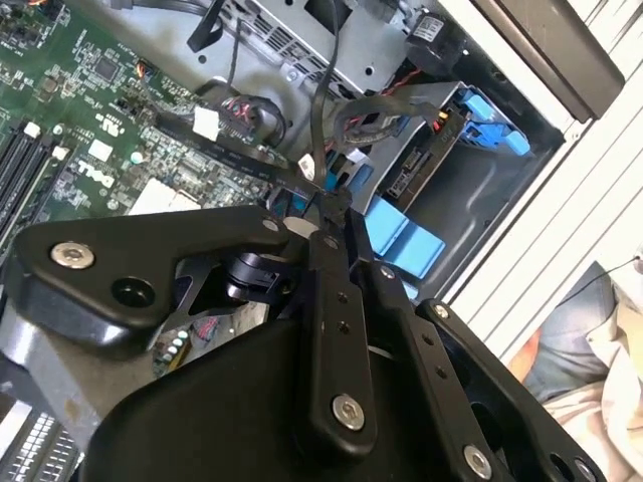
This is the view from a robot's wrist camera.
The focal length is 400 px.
Given the spot at pixel (378, 23) and the spot at pixel (580, 440), return the one farther from the camera.
spot at pixel (580, 440)
